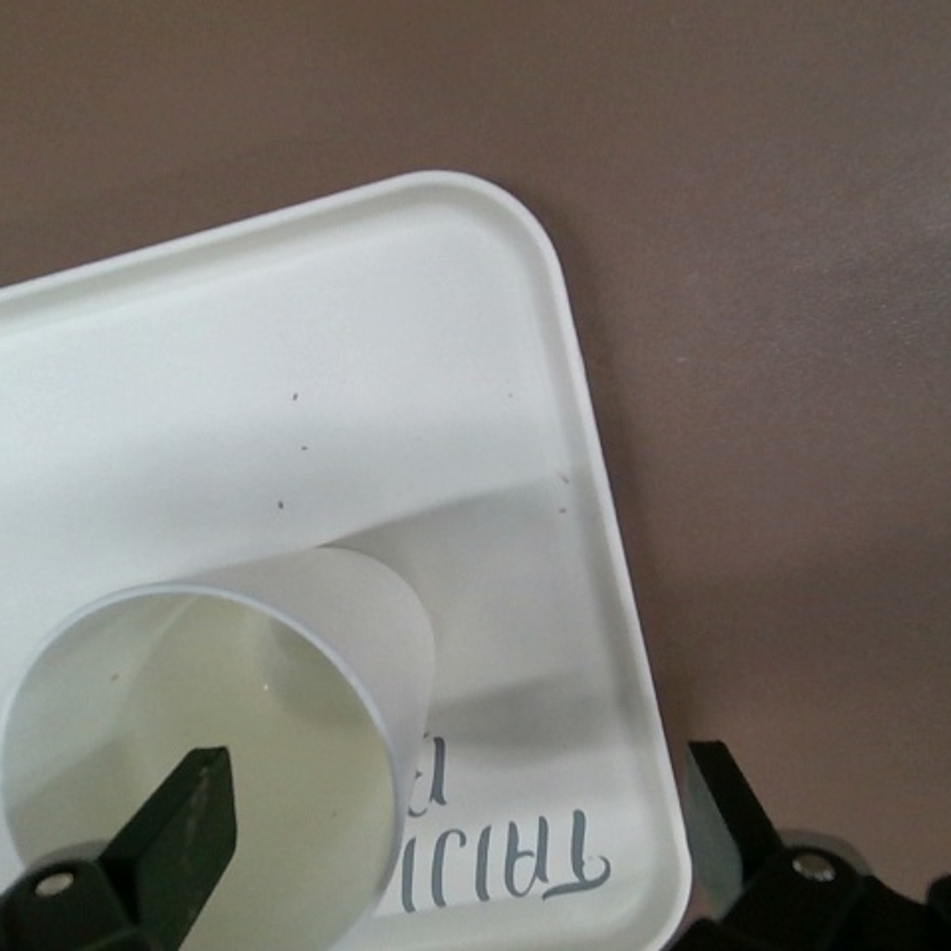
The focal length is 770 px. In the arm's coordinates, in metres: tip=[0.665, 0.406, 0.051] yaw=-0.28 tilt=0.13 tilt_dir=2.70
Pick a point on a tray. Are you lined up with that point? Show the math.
Tray: at (349, 367)
Going straight down, the gripper lands at: (491, 676)
Gap right in the image ≈ -0.037 m
Gap up in the image ≈ 0.086 m
Image right, in the arm's axes = (cos(yaw), sin(yaw)) = (cos(-0.28), sin(-0.28)) = (0.961, -0.276)
Image up, in the arm's axes = (-sin(yaw), cos(yaw)) = (0.276, 0.961)
Move = gap right × image right + gap up × image up = -0.037 × (0.961, -0.276) + 0.086 × (0.276, 0.961) = (-0.012, 0.093) m
Goal = tip + move = (0.665, 0.406) + (-0.012, 0.093) = (0.653, 0.499) m
Distance to move = √((-0.012)² + 0.093²) = 0.094 m
Lined up (within 0.02 m)? 0.094 ≥ 0.02, so no
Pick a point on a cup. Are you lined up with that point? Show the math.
Cup: at (292, 662)
Going straight down, the gripper lands at: (491, 676)
Gap right in the image ≈ -0.056 m
Gap up in the image ≈ 0.004 m
Image right, in the arm's axes = (cos(yaw), sin(yaw)) = (cos(-0.28), sin(-0.28)) = (0.961, -0.276)
Image up, in the arm's axes = (-sin(yaw), cos(yaw)) = (0.276, 0.961)
Move = gap right × image right + gap up × image up = -0.056 × (0.961, -0.276) + 0.004 × (0.276, 0.961) = (-0.053, 0.019) m
Goal = tip + move = (0.665, 0.406) + (-0.053, 0.019) = (0.612, 0.425) m
Distance to move = √((-0.053)² + 0.019²) = 0.056 m
Lined up (within 0.02 m)? 0.056 ≥ 0.02, so no
